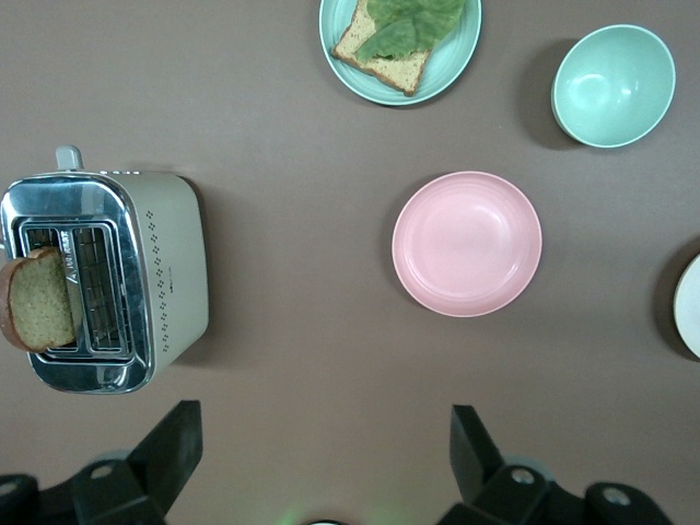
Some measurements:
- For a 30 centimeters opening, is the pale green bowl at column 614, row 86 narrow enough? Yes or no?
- yes
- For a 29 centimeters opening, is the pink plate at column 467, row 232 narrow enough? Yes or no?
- yes
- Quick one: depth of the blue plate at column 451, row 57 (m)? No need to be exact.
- 0.53 meters
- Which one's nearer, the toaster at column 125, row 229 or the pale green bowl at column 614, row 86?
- the toaster
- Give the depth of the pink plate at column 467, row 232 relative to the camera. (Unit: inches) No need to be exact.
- 23 inches
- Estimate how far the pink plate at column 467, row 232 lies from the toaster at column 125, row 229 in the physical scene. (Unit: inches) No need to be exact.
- 17 inches
